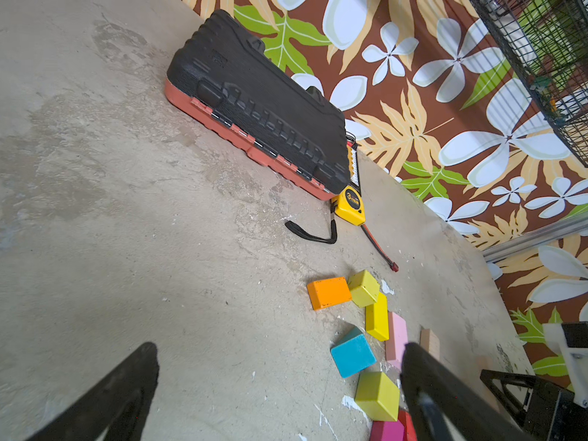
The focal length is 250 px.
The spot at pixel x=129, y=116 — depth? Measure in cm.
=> 24.7 centimetres.
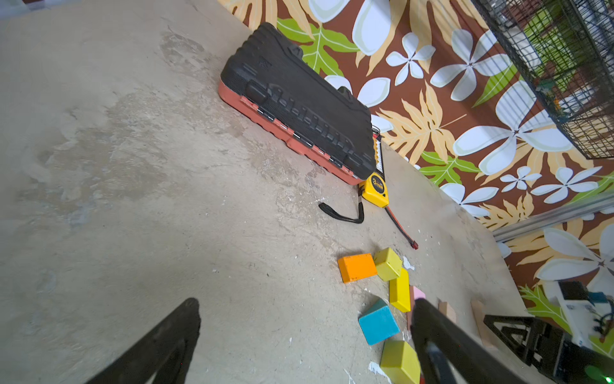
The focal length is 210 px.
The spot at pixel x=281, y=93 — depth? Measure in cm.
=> 29.5 centimetres.
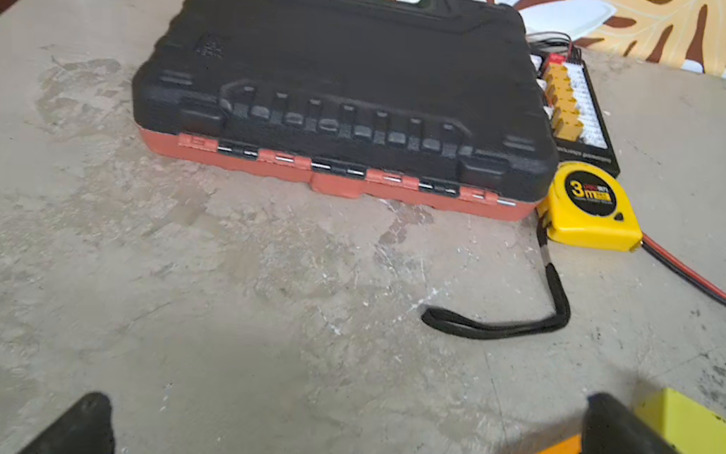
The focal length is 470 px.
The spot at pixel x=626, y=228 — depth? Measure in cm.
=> 31.2 centimetres.
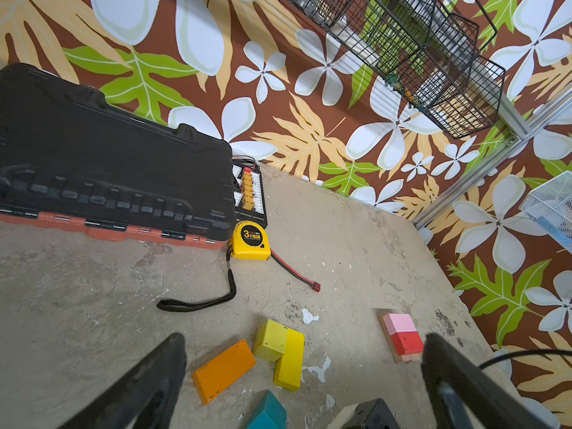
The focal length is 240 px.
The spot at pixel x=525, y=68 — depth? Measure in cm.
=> 52.3 centimetres.
